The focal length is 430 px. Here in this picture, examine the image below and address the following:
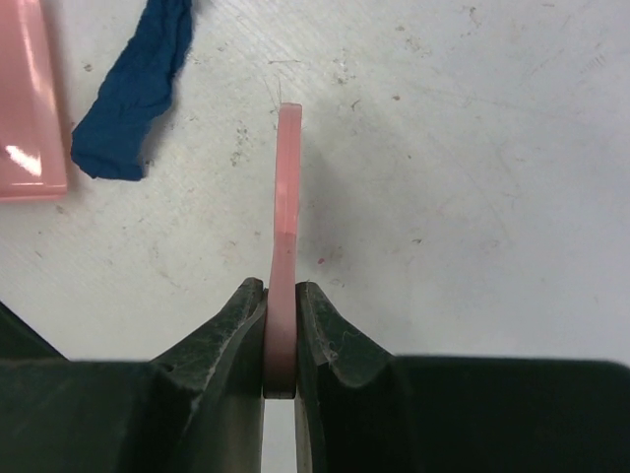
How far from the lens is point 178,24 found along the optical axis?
28.6cm

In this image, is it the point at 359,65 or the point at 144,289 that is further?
the point at 144,289

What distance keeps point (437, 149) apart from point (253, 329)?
0.255 m

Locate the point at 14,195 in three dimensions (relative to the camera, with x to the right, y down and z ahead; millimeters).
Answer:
(-232, -32, 313)

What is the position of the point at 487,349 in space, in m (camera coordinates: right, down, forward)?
(0.140, 0.091, 0.355)

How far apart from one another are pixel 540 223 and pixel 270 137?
21.2 cm

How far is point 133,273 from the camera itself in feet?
1.085

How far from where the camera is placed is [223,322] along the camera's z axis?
9.7 centimetres

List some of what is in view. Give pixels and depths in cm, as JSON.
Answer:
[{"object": "brush", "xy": [287, 177], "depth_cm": 17.0}]

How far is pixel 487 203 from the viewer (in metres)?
0.325

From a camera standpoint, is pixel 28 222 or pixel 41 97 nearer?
pixel 41 97

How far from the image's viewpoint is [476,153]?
31.5cm

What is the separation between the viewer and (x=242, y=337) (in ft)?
0.291

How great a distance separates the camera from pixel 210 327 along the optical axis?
0.095 m

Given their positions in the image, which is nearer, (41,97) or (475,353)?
(41,97)

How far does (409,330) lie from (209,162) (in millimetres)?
205

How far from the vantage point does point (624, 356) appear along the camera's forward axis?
359 millimetres

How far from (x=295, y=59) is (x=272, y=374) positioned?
0.241 meters
